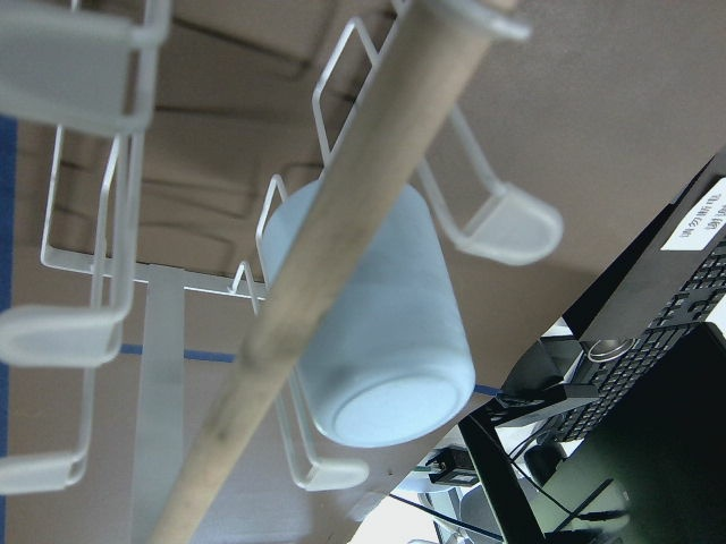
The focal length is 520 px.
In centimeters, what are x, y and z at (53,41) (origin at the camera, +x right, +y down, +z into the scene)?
(-4.5, -3.3, 7.6)

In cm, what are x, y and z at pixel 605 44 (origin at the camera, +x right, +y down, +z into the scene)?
(12.7, -11.9, 27.6)

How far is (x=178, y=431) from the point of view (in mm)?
246

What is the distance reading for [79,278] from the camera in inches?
12.15

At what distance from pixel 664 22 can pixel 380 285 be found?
0.228 m

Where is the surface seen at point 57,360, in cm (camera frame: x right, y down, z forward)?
(-7.4, 2.2, 12.6)

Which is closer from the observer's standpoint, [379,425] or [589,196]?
[379,425]

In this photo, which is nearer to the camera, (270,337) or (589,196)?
(270,337)

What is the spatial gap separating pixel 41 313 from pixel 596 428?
560 mm

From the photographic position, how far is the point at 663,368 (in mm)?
474

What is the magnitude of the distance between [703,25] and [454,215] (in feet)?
0.551

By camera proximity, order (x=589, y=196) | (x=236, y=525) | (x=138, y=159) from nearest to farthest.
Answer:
1. (x=138, y=159)
2. (x=589, y=196)
3. (x=236, y=525)

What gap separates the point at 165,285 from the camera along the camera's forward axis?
0.307 meters

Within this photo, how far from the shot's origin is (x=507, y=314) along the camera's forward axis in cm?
42.8

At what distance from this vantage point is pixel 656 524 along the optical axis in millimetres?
476

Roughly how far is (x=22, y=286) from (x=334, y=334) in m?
0.235

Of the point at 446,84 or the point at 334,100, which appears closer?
the point at 446,84

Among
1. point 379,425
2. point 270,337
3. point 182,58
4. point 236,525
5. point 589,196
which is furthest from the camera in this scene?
point 236,525

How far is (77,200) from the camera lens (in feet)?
0.893

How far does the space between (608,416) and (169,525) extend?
0.485 metres

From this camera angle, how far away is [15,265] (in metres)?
0.293

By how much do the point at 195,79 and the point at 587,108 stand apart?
0.703ft

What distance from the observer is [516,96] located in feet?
0.939
